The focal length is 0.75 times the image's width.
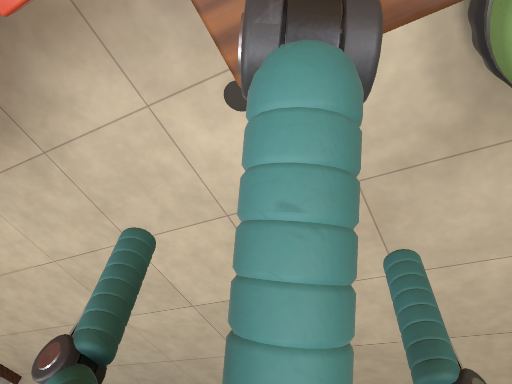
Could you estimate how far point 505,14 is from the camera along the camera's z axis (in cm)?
86.8

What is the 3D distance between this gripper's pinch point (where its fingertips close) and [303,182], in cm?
9.2

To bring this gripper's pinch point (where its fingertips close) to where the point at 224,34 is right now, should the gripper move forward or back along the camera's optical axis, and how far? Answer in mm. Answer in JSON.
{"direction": "forward", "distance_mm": 349}

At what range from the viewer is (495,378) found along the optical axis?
229.4cm

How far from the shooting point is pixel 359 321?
214.6 cm

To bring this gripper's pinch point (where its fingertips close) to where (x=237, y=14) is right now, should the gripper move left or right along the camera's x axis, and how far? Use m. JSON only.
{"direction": "left", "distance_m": 0.029}

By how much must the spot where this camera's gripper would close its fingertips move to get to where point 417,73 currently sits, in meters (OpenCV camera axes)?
(0.494, -0.366, 1.075)

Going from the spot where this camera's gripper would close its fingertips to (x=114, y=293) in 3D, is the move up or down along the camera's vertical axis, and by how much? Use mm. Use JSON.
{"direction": "down", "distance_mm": 33}

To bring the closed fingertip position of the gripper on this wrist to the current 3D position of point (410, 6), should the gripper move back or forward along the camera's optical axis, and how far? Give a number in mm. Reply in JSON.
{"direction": "forward", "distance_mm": 294}

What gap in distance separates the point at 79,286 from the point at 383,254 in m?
1.820

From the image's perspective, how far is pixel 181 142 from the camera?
1.539 meters

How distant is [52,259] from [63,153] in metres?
0.874

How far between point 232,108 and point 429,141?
0.699 meters

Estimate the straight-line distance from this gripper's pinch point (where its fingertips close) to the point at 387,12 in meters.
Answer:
0.388

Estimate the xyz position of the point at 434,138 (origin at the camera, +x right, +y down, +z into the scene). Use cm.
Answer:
(61.6, -18.4, 134.1)

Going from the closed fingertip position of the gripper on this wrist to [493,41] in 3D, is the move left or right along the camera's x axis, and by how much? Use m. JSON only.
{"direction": "right", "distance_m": 0.566}

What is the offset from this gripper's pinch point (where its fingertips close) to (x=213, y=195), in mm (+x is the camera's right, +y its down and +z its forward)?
(-192, 16, 1570)

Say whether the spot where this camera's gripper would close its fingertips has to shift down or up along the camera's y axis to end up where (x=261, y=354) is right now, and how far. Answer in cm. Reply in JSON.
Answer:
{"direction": "down", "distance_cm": 1.6}

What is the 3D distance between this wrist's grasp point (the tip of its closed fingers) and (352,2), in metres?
0.089

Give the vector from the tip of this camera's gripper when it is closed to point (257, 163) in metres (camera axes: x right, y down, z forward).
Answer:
(-0.006, -0.002, -0.089)
